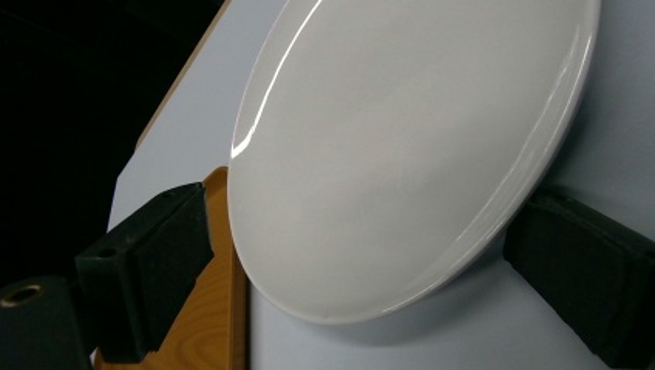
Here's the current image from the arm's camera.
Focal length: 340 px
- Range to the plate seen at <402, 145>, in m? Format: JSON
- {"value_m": 0.132}
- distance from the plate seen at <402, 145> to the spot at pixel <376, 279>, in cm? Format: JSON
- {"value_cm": 5.3}
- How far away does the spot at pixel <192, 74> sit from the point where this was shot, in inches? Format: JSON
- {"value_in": 17.5}
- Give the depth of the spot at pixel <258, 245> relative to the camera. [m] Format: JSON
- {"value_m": 0.180}
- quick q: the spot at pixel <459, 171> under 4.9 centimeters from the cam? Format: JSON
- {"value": false}
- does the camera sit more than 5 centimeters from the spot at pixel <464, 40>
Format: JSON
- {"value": true}
